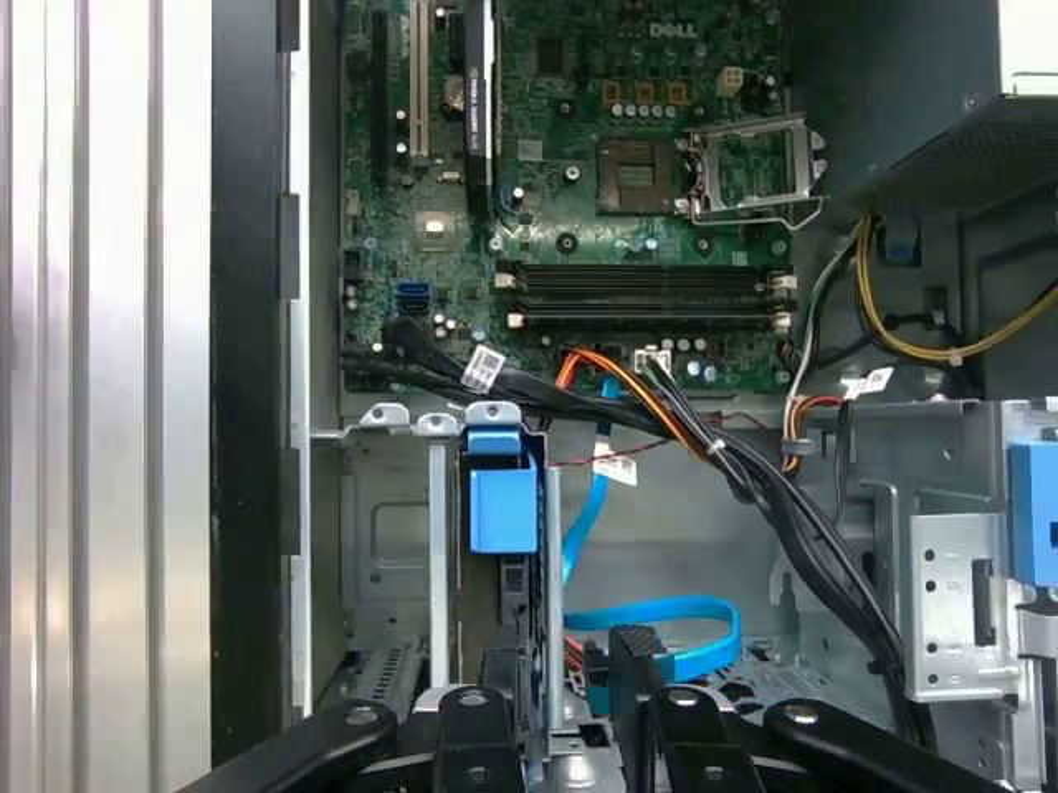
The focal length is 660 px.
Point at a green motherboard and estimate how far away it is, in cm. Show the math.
Location: (523, 169)
Edge pixels: (346, 196), (759, 196)
Span in pixels = 759 - 346 = 413 px
Real span ~ 21.7 cm
Depth = focal length * real span / span in pixels = 660 * 21.7 / 413 = 34.7 cm
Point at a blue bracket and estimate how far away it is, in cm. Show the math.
Location: (1034, 458)
Edge pixels: (1033, 441), (1033, 584)
Span in pixels = 584 - 441 = 143 px
Real span ~ 4.5 cm
Depth = focal length * real span / span in pixels = 660 * 4.5 / 143 = 20.8 cm
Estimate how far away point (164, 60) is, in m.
0.364
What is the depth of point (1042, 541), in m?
0.205
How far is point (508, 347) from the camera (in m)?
0.348
